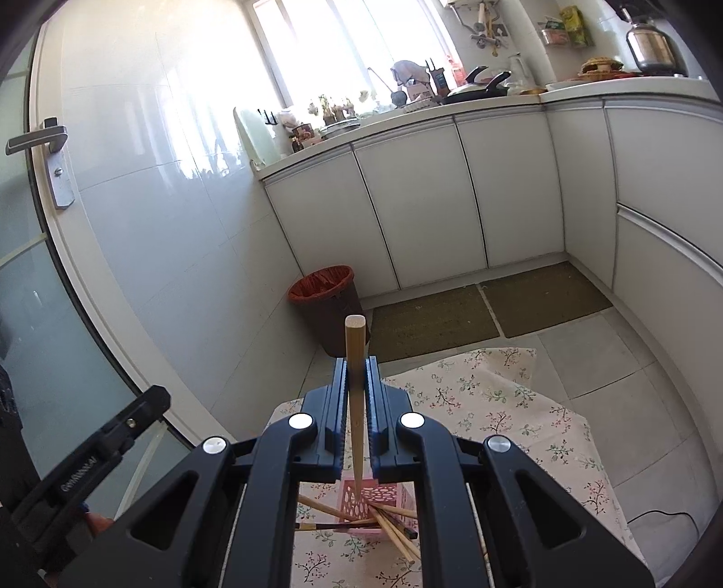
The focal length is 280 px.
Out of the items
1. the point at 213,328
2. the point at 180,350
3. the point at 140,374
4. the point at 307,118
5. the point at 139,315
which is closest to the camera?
the point at 140,374

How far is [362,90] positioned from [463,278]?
1196 millimetres

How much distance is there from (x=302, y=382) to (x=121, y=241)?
0.797m

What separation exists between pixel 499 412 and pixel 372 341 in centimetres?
74.1

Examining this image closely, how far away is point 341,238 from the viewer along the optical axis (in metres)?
1.121

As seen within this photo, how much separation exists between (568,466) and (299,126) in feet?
5.749

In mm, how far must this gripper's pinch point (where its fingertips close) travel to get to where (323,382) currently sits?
925

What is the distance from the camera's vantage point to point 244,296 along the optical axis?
0.820m

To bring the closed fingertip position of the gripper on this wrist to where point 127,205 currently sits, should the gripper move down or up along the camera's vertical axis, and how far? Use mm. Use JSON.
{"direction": "up", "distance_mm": 245}

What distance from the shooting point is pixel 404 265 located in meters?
1.151

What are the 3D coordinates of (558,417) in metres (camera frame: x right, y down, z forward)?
(0.317, 0.186, 0.325)

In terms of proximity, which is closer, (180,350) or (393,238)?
(180,350)

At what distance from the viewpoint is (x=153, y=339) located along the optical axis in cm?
47.3

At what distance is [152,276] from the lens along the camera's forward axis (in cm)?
49.9

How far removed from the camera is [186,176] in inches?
24.87

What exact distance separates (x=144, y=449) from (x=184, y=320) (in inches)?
13.55

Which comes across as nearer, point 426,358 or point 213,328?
point 213,328

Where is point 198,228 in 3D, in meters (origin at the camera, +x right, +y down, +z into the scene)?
(-0.442, -0.197, 0.667)

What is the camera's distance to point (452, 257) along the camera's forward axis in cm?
110.3

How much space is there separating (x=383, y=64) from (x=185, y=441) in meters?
1.864

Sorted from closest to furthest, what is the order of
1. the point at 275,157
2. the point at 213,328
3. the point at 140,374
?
the point at 140,374
the point at 213,328
the point at 275,157

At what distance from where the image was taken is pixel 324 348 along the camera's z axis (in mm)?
1114

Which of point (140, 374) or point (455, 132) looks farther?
point (455, 132)

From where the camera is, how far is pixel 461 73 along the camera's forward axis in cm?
107.4

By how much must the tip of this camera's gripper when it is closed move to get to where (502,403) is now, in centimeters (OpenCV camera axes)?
(24.1, 13.8, 26.8)

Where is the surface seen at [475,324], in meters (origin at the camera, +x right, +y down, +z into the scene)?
(0.436, 0.096, 0.964)

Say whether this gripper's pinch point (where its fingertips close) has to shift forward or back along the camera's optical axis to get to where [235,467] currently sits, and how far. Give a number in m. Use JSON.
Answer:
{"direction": "back", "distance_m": 0.069}
